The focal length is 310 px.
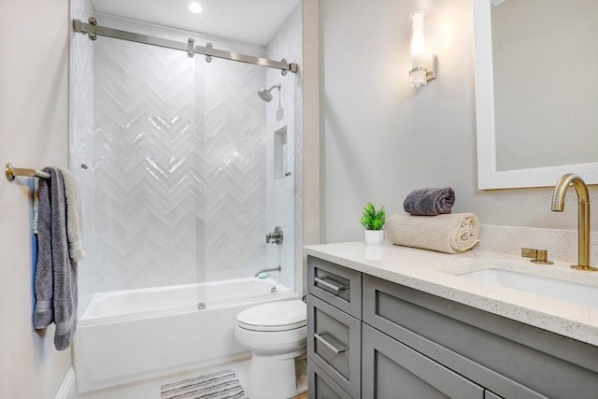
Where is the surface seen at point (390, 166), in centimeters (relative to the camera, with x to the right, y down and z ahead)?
(50, -18, 170)

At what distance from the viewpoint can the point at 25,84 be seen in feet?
3.91

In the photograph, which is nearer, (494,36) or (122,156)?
(494,36)

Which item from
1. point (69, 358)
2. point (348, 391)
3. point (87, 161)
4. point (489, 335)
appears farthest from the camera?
point (87, 161)

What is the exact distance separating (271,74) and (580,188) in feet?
7.84

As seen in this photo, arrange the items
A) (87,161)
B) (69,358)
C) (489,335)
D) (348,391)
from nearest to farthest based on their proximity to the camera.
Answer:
(489,335)
(348,391)
(69,358)
(87,161)

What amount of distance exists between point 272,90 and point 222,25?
0.72 meters

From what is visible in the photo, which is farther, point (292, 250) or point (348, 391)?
point (292, 250)

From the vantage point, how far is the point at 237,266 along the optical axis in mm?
2859

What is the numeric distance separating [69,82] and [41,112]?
2.00 feet

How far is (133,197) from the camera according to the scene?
263cm

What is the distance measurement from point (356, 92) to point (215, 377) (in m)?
2.01

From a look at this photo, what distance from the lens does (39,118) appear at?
1359mm

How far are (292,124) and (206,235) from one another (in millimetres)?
1244

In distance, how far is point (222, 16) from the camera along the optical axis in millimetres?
2613

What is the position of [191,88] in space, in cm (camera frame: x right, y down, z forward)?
(-96, -99, 275)

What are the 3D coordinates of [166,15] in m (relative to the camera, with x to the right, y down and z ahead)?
(-1.10, -1.53, 2.57)

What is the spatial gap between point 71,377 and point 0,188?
1.30m

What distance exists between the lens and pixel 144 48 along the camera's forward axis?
265 cm

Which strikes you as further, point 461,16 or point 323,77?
point 323,77

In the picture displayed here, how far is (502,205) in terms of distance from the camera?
1.17 m

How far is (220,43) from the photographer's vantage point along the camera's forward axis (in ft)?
9.21

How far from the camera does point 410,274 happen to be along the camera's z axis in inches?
34.2
